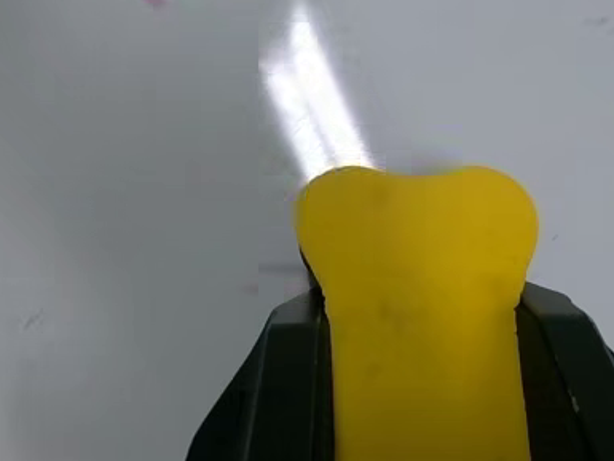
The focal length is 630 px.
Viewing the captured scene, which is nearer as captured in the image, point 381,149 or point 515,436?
point 515,436

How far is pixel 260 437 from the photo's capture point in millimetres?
64

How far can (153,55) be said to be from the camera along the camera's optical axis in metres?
0.127

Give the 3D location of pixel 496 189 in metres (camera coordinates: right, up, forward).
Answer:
(0.029, 0.006, 0.093)

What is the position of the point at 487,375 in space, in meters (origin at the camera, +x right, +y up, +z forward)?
(0.024, -0.019, 0.081)

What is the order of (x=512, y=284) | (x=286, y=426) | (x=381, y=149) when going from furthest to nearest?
(x=381, y=149), (x=512, y=284), (x=286, y=426)

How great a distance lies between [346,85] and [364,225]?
45mm

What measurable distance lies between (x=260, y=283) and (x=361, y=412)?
41 mm

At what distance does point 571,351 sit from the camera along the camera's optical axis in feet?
0.243

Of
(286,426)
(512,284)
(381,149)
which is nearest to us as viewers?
(286,426)

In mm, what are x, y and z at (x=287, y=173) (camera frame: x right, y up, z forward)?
(-3, 11, 120)

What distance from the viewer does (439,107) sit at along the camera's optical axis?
0.122m

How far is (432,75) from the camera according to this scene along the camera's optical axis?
4.88 inches

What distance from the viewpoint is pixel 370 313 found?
3.30 inches

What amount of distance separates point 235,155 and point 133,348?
40mm

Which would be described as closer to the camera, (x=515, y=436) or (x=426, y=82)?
(x=515, y=436)

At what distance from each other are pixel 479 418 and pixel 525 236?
1.09 inches

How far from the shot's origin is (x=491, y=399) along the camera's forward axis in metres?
0.079

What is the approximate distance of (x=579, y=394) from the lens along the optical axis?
0.067 metres

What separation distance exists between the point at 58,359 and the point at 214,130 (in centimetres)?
5.0

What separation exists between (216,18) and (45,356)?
7.2 cm

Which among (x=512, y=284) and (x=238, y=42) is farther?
(x=238, y=42)

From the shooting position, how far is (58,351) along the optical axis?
112mm
